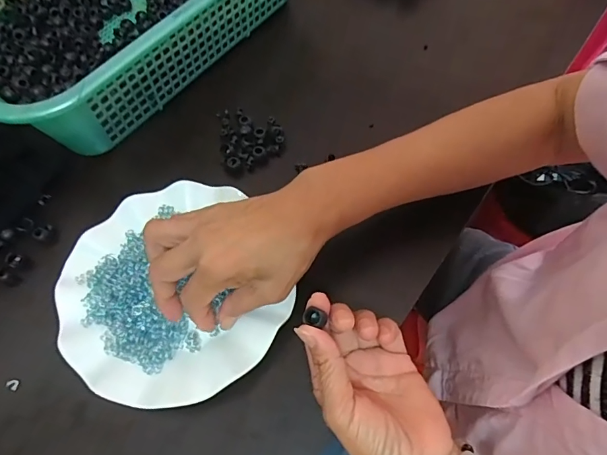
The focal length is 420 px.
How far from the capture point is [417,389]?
28.6cm

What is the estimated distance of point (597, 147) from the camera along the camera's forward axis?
0.285 meters

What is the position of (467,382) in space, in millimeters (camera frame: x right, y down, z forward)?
(135, 127, 335)

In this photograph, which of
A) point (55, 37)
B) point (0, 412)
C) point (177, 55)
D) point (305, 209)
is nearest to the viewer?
point (305, 209)

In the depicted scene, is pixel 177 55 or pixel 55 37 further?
pixel 55 37

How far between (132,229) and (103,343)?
10.0 cm

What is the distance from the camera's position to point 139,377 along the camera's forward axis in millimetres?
320

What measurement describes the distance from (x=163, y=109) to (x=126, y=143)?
0.054 metres

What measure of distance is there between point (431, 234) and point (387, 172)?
0.356 ft

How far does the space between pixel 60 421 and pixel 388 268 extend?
0.288 metres

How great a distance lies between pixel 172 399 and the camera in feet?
1.007

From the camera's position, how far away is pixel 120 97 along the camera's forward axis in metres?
0.393

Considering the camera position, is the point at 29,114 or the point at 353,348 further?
the point at 29,114

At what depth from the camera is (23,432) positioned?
31.9 centimetres

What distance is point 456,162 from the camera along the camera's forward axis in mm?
309

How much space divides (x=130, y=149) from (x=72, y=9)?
0.679 feet

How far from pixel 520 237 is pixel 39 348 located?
2.241 feet

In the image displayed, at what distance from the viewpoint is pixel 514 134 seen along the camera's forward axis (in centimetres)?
30.9

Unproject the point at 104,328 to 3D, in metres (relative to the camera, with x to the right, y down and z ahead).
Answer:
(-0.158, 0.081, 0.338)

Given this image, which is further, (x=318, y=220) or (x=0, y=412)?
(x=0, y=412)

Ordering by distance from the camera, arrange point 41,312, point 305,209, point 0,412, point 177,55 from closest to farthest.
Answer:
point 305,209 → point 0,412 → point 41,312 → point 177,55

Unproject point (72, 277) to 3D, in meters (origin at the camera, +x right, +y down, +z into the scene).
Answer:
(-0.190, 0.041, 0.351)

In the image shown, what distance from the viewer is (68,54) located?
46.9cm
